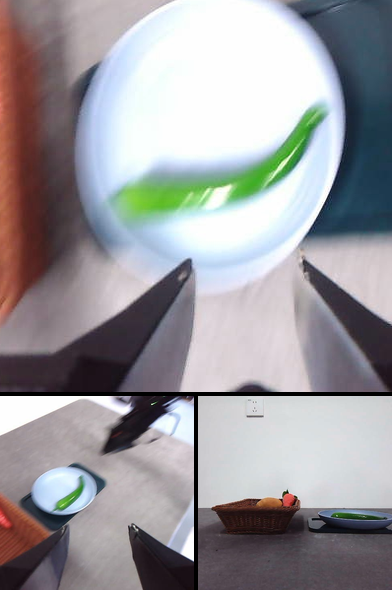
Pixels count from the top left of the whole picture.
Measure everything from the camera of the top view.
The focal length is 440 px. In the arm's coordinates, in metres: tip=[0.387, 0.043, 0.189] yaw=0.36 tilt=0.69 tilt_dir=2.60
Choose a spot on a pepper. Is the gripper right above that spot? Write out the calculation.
Pepper: pixel (217, 186)
Going straight down, the gripper lands at: (369, 272)
Offset right in the image: about -0.089 m
Offset up in the image: about 0.054 m
Image right, in the arm's axes = (cos(yaw), sin(yaw)) = (cos(0.36), sin(0.36)) = (0.936, 0.352)
Image up, in the arm's axes = (-sin(yaw), cos(yaw)) = (-0.352, 0.936)
Move = offset right * image right + offset up * image up = -0.089 * (0.936, 0.352) + 0.054 * (-0.352, 0.936) = (-0.102, 0.019) m
Target = tip + move = (0.387, 0.043) + (-0.102, 0.019) = (0.285, 0.062) m
Distance to move = sqrt((-0.102)^2 + 0.019^2) = 0.104 m
Lined up (within 0.02 m)? 0.104 >= 0.02, so no
